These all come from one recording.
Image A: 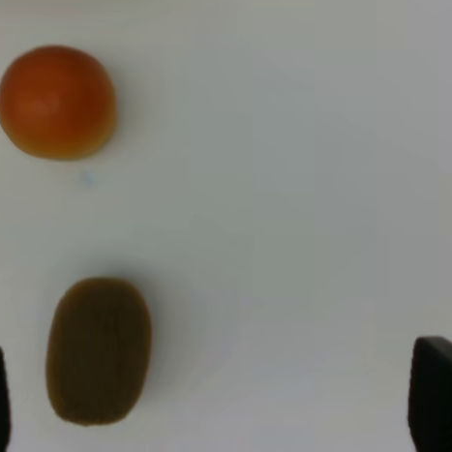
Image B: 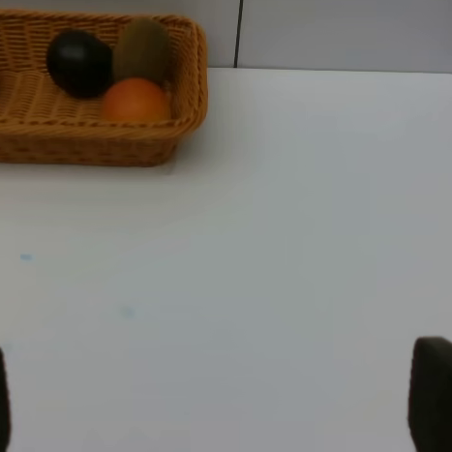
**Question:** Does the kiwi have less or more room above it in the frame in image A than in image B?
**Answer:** More.

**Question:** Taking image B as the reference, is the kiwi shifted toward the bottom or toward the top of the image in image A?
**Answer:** Toward the bottom.

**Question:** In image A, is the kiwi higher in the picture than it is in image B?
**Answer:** No.

